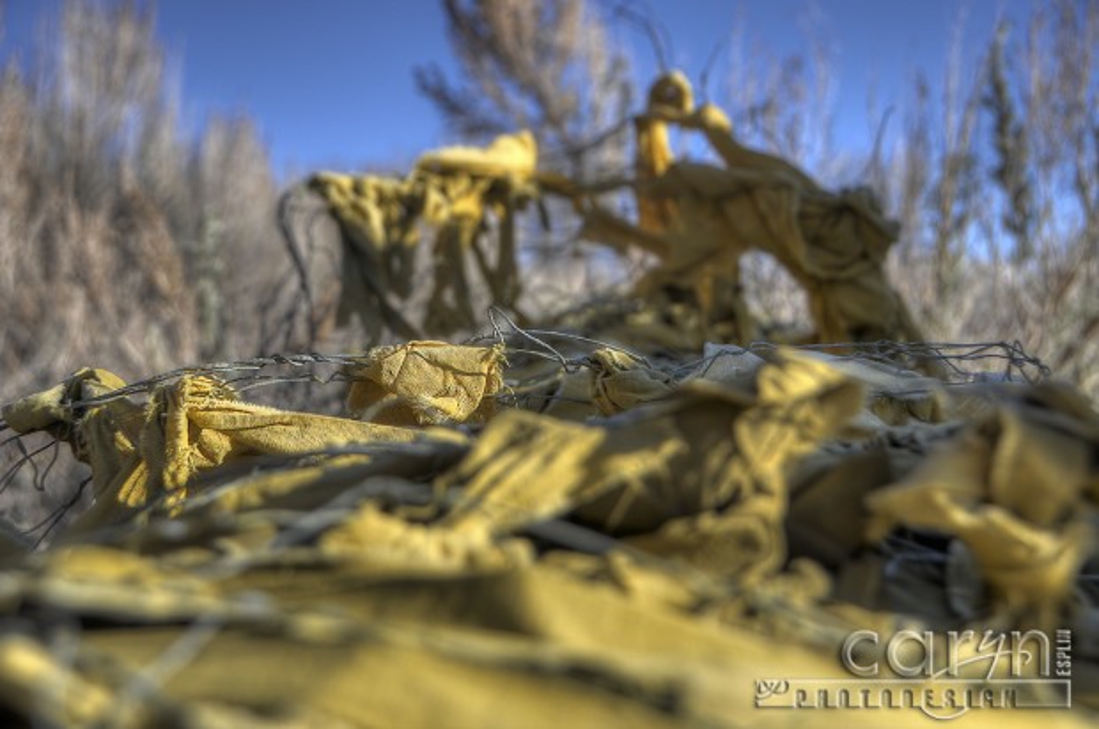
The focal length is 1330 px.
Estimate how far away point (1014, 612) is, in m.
0.479
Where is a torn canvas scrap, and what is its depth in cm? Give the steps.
Pixel: (426, 384)
Opposite edges: (350, 391), (502, 378)
Apparent size = sqrt((502 - 350)^2 + (391 - 378)^2) = 153 px
Physical size: about 8.0 cm
Depth = focal length * physical size / apparent size = 1330 * 8.0 / 153 = 69.5 cm
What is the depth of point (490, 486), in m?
0.494
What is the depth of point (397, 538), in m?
0.468
